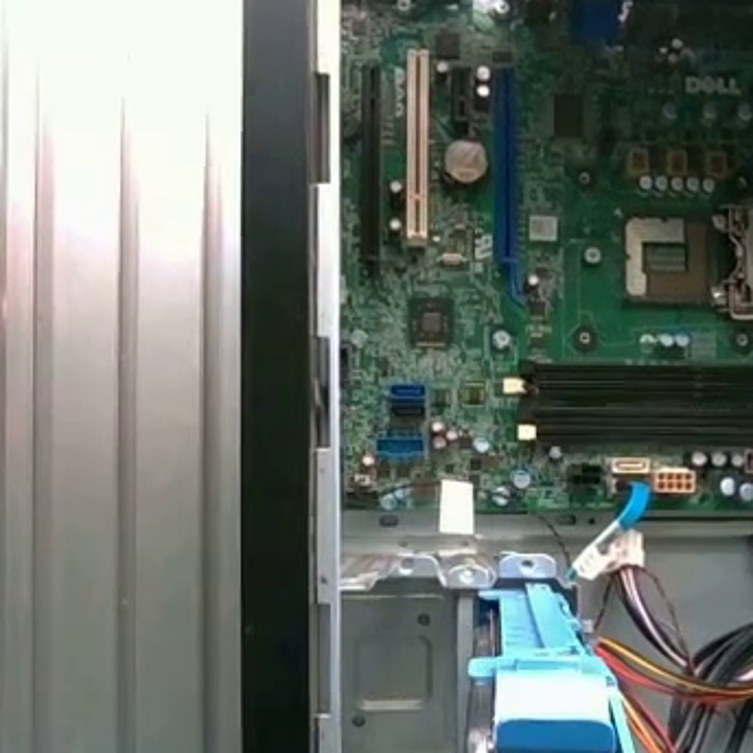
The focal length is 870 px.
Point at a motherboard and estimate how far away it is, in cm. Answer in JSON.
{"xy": [607, 235], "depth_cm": 40.9}
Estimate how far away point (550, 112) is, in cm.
40.8
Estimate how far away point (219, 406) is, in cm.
41.5
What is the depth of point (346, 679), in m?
0.42
